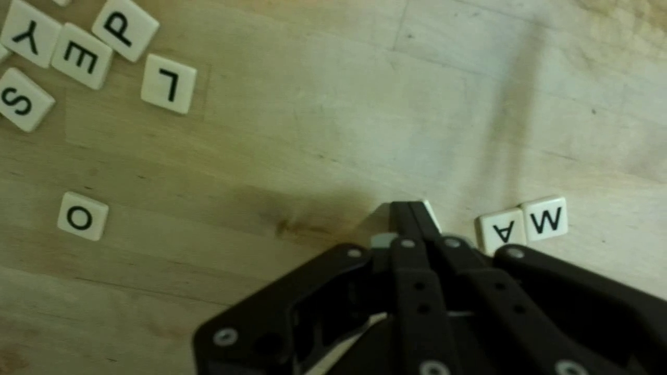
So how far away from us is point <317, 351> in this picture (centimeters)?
It's roughly 10.6 centimeters from the lens.
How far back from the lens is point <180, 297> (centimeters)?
The camera is 19.1 centimeters from point <180, 297>.
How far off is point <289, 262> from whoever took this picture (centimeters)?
I'd estimate 18.5 centimeters.
